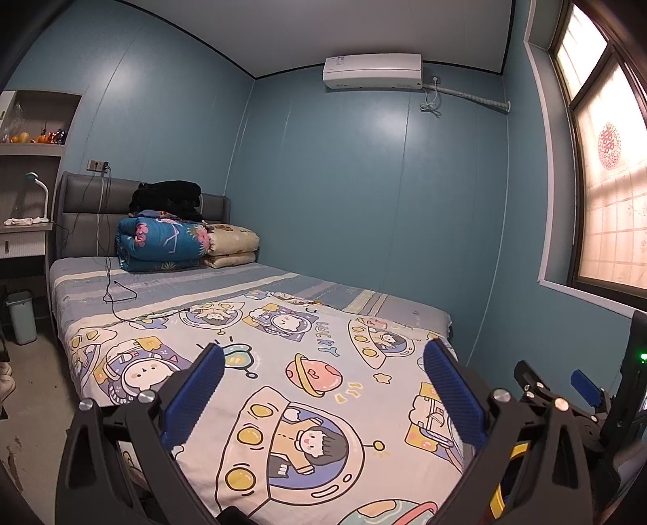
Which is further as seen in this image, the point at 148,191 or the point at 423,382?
the point at 148,191

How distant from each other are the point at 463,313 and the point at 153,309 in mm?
1945

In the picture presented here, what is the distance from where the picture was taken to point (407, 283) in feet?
6.007

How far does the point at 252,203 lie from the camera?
2387mm

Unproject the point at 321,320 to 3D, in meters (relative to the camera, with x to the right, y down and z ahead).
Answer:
(-0.011, 0.188, 1.012)

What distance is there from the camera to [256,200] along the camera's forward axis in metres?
2.360

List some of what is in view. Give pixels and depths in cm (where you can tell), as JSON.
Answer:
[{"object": "cartoon-print bedsheet", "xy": [323, 403], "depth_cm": 50.5}, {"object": "pale lidded bin", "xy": [21, 316]}, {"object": "black cable", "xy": [121, 299]}, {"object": "black garment", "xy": [168, 196], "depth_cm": 141.1}]

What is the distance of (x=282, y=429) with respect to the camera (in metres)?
0.392

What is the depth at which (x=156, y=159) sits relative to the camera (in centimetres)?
168.6

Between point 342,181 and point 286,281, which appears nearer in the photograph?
point 286,281

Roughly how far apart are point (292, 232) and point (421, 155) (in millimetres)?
1305

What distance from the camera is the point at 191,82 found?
5.357 ft

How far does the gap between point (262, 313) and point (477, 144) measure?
1929mm

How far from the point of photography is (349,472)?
1.003 ft

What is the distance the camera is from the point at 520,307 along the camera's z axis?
952mm

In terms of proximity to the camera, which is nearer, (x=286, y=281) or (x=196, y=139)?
(x=286, y=281)

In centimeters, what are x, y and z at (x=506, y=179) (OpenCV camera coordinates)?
(138.6, -72.1, 140.9)

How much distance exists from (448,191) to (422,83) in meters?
1.019
